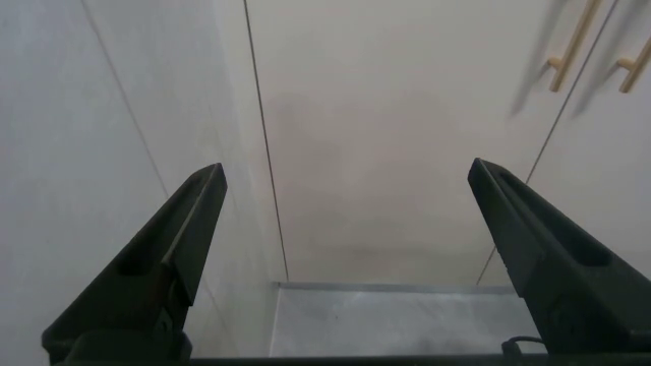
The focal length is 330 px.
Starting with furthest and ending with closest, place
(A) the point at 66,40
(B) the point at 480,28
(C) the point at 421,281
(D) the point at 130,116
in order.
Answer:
(C) the point at 421,281, (B) the point at 480,28, (D) the point at 130,116, (A) the point at 66,40

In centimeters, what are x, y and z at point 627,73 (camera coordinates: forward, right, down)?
(38.5, 36.1, -13.4)

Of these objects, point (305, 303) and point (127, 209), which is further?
point (305, 303)

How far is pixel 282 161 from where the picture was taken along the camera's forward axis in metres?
0.466

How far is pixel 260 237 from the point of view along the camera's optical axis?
22.18 inches

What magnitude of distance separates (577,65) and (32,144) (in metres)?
0.502

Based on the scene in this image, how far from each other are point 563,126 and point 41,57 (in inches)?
20.77

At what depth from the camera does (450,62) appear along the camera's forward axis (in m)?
0.379

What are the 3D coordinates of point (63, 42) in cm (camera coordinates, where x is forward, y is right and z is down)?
(14.9, -11.8, -6.6)

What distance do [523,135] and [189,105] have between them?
418 millimetres

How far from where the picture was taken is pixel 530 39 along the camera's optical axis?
1.186ft

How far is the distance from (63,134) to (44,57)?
0.033 m

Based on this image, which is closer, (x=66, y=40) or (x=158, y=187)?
(x=66, y=40)

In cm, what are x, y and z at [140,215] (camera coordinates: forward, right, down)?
(21.5, -11.9, 1.9)

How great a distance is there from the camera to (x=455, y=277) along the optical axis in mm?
666

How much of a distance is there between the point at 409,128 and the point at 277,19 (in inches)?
8.28

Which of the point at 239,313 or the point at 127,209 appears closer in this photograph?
the point at 127,209

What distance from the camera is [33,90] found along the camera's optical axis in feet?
0.445

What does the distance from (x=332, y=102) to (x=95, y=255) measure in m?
0.303

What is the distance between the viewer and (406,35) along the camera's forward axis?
0.358 metres

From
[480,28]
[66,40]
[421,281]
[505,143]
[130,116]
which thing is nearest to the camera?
[66,40]

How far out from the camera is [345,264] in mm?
632

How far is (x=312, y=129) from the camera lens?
1.424ft
